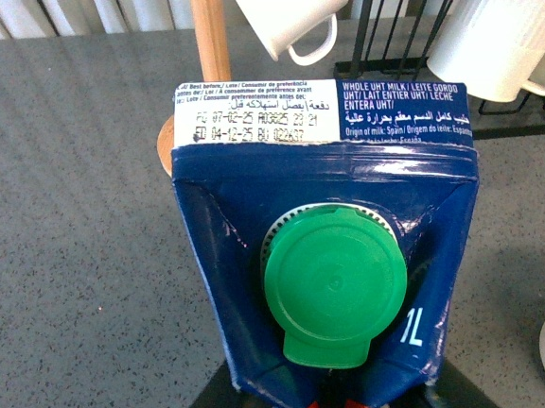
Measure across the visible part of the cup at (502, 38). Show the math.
True span ≈ 7.5 cm
Endpoints: (450, 19), (543, 54)
Apparent span = √((543 − 450)² + (54 − 19)²) = 99 px
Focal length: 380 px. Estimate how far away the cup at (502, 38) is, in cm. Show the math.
Depth = focal length × true span / apparent span = 380 × 7.5 / 99 = 28.8 cm
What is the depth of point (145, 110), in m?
0.40
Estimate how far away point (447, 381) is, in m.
0.07
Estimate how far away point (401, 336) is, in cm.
6.9
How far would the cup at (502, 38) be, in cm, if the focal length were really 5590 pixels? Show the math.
Depth = focal length × true span / apparent span = 5590 × 7.5 / 99 = 423.5 cm
